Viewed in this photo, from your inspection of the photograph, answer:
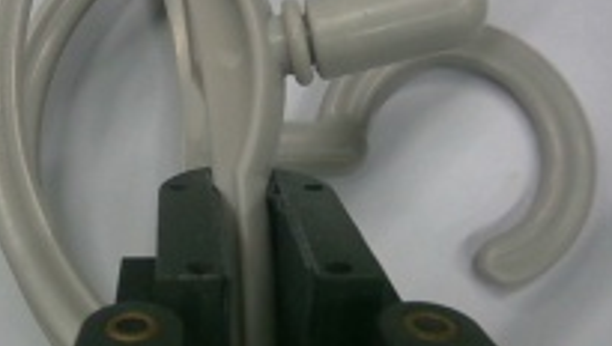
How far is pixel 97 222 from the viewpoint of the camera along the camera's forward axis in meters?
0.141

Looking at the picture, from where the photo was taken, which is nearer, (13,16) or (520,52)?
(13,16)

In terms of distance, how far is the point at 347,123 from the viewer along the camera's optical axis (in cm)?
15.2

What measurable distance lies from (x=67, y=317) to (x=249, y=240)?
38 millimetres

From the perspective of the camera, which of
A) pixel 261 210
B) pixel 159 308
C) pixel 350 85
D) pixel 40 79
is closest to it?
pixel 159 308

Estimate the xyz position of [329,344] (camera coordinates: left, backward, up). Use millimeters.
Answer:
(-2, -77, -20)

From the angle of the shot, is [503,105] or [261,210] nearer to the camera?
[261,210]

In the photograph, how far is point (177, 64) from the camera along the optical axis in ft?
0.466

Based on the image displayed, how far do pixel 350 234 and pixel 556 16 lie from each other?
11.4cm

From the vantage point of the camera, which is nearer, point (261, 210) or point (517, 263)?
point (261, 210)

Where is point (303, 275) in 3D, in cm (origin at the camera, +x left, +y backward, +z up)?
(0.1, -8.0, -1.3)

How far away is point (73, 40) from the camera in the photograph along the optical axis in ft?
0.491

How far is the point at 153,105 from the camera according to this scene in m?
0.150

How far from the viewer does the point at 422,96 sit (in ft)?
0.535

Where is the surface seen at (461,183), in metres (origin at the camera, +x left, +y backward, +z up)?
(-0.035, -0.160, -0.002)

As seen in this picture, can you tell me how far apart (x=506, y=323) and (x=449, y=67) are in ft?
0.201

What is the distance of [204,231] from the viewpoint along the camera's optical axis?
0.087m

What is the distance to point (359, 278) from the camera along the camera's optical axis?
0.252 ft

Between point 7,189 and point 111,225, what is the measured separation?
31mm

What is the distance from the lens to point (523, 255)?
6.05 inches

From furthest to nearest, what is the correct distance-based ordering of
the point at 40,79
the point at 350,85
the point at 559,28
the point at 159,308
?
the point at 559,28, the point at 350,85, the point at 40,79, the point at 159,308

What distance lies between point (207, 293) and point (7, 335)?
80 mm

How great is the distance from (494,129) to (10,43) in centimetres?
11.2
